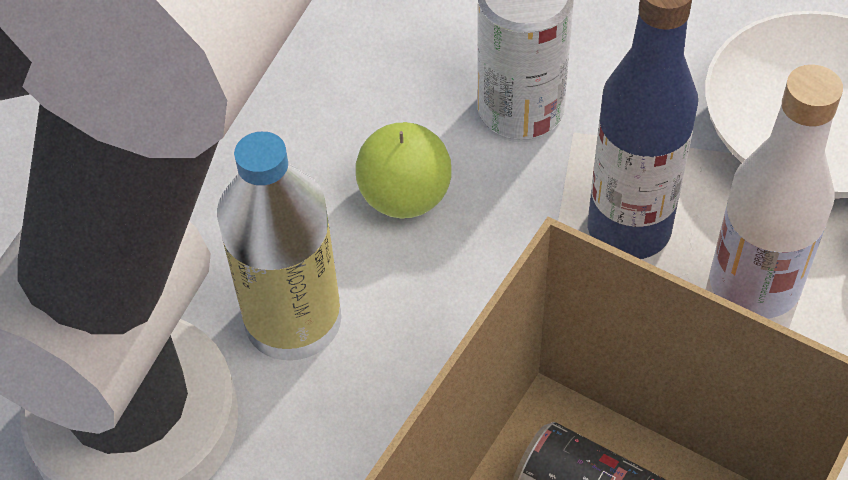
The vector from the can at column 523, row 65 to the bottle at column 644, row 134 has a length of 13.7 centimetres.
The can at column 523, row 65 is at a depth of 96.3 centimetres.
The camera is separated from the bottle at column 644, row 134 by 85.8 centimetres.
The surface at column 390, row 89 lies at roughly 106.6 centimetres from the camera.
